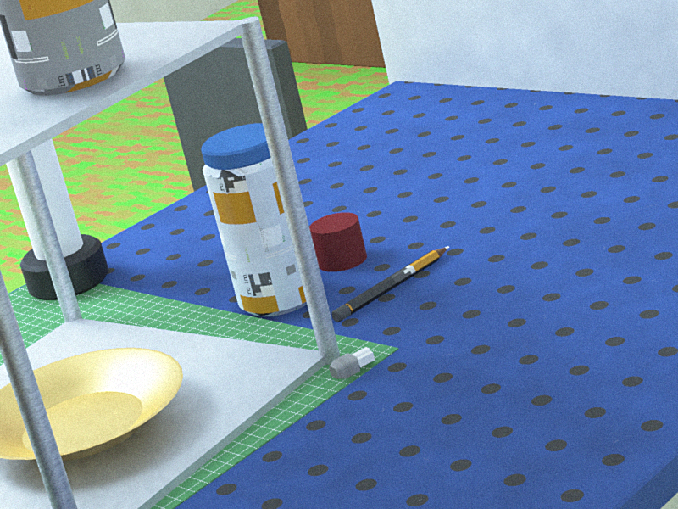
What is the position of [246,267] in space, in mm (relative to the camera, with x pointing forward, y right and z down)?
(1357, -76, 11)

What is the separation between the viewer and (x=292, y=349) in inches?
50.96

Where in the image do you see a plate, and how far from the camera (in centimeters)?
[92,400], 127.7 centimeters

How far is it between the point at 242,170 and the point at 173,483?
29.0 centimetres

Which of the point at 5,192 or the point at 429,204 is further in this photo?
the point at 5,192

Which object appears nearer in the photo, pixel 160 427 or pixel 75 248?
pixel 160 427

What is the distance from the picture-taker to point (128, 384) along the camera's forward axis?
1.283m

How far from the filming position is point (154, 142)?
440.2cm

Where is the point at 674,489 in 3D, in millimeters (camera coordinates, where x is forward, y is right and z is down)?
(1055, 215, 151)

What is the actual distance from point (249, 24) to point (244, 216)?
0.216 meters

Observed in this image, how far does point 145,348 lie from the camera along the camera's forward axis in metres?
1.356

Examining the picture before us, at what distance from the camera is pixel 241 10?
218.09 inches

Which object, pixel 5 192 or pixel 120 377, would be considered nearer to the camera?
pixel 120 377

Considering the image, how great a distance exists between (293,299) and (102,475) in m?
0.264

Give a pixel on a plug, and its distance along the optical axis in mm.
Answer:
(350, 363), 1239 mm

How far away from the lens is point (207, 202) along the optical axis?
65.76 inches

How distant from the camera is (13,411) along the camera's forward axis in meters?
1.272

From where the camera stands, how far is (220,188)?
1.333 metres

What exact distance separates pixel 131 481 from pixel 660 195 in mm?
552
